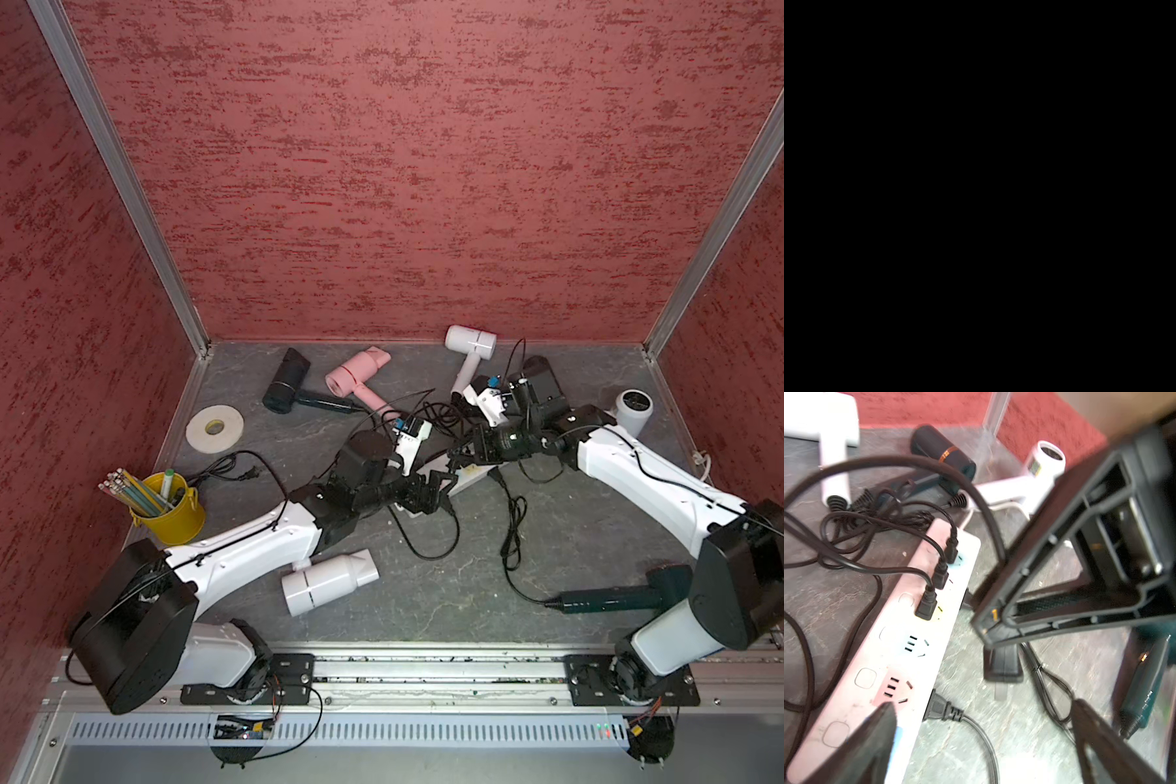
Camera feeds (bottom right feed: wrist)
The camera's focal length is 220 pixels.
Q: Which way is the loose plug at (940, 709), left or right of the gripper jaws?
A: Left.
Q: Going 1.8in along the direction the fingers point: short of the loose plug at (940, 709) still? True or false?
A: True.
